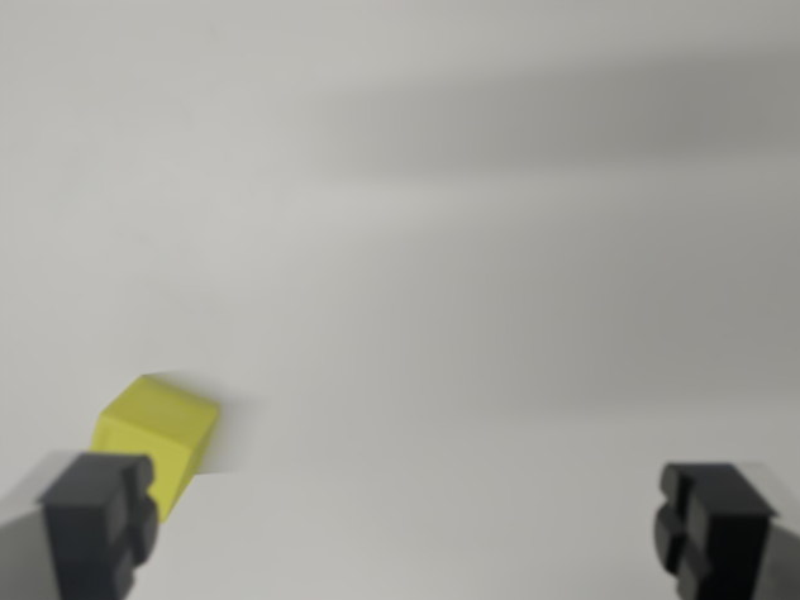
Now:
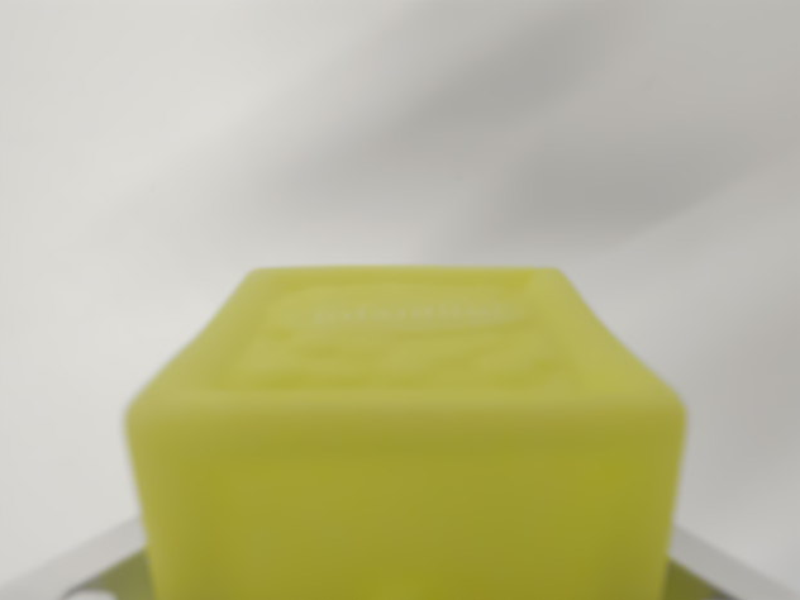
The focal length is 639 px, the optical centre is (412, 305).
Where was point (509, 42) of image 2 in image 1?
[256, 350]
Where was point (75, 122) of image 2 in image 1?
[8, 289]
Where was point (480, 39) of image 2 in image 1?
[241, 343]
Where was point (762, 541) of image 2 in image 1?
out of view
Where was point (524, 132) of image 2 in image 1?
[249, 393]
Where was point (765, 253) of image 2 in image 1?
[352, 501]
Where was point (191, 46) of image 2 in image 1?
[88, 282]
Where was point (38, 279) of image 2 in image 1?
out of view
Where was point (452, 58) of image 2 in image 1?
[224, 345]
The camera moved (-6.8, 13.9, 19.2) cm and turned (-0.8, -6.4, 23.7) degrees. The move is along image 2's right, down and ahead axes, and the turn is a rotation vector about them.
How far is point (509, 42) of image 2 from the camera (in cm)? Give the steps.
In image 1: (256, 350)
Lens distortion: small
With the camera's turn undone = (256, 350) rotated by (0.8, 6.4, -23.7) degrees = (357, 384)
Shift in y = 384 - 42 = 342 px
Pixels from centre = 384 - 305 = 79 px
Depth = (focal length × move down - pixels from centre × move ahead) / shift = (639 × 13.9 - 79 × 19.2) / 342 = (8882.1 - 1516.8) / 342 = 7365.3 / 342 = 21.5 cm
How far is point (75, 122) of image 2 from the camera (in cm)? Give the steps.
In image 1: (8, 289)
Lens distortion: small
With the camera's turn undone = (8, 289) rotated by (0.8, 6.4, -23.7) degrees = (124, 421)
Shift in y = 421 - 122 = 299 px
Pixels from centre = 421 - 305 = 116 px
Depth = (focal length × move down - pixels from centre × move ahead) / shift = (639 × 13.9 - 116 × 19.2) / 299 = (8882.1 - 2227.2) / 299 = 6654.9 / 299 = 22.3 cm
